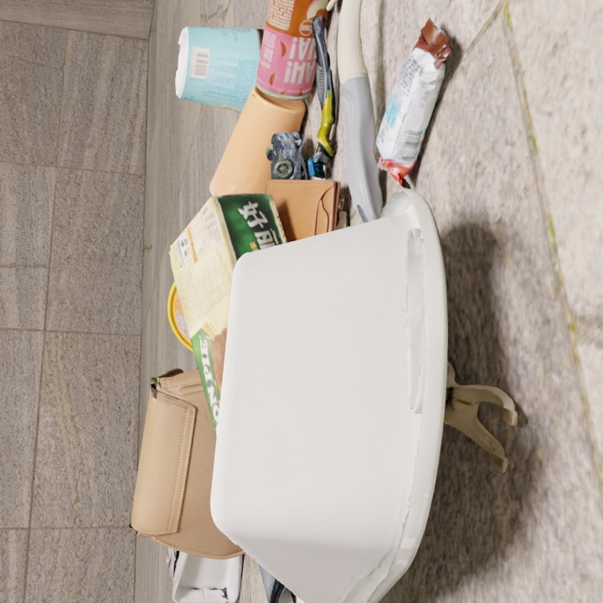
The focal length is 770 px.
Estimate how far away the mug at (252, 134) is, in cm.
81.4
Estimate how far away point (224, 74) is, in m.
0.83
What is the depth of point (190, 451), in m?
0.76
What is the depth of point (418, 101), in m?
0.48
